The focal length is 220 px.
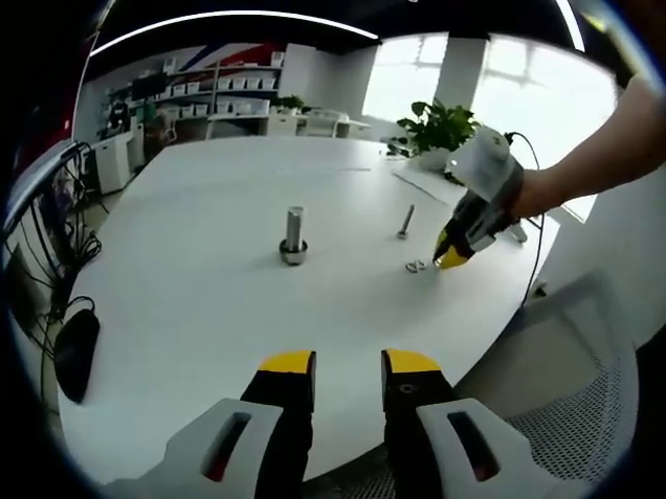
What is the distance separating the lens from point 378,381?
0.167 metres

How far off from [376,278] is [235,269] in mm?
176

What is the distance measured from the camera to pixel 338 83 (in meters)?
3.993

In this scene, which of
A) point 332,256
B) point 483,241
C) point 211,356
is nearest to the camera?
point 211,356

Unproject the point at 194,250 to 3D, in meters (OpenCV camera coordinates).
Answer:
(-0.191, 0.001, 0.261)

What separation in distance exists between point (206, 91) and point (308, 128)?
9.652ft

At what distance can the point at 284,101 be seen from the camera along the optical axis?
9.015ft

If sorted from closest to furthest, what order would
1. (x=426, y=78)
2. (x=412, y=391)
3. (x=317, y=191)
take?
(x=412, y=391)
(x=317, y=191)
(x=426, y=78)

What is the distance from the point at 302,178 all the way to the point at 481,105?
273.0 cm

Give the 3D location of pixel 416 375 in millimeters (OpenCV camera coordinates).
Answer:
(35, 53, 78)

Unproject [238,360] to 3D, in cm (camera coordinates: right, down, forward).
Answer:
(-8.4, 9.5, 16.3)

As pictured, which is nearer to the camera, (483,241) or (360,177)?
(483,241)

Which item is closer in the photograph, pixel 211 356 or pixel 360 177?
pixel 211 356

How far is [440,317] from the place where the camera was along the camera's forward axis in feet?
0.770

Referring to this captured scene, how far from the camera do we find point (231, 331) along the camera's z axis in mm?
185

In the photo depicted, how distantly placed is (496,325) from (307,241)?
298 millimetres

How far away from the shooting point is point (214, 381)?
141 millimetres

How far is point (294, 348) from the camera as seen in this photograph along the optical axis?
183 millimetres

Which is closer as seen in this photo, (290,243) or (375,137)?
(290,243)

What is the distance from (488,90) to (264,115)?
115.28 inches

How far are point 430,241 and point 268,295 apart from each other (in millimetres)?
296

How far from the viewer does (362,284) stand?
26.4cm

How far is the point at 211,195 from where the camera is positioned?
395mm
